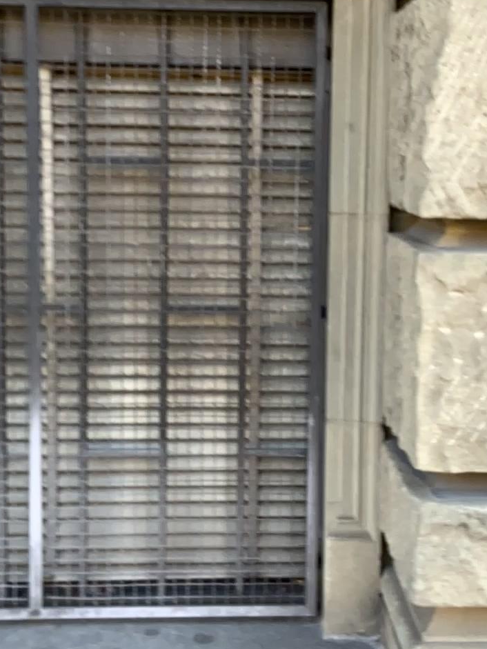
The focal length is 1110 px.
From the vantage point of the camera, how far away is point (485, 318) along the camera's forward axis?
2162 millimetres

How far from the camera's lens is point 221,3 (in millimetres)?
2597

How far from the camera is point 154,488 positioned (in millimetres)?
2876

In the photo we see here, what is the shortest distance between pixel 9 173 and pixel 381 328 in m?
0.98

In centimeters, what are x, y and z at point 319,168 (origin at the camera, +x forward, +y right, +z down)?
(268, 19, -38)

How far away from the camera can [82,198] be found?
2734 millimetres

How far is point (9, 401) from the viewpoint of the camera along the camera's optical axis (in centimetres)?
283

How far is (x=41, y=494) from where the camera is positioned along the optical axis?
2.88 metres

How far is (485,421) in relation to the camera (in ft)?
7.17

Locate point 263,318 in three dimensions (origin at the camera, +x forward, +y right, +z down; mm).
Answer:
(2776, 50, -16)

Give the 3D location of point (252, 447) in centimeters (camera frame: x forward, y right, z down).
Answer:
(284, 2, 31)

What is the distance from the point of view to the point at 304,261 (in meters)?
2.74

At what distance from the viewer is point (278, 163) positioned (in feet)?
8.87
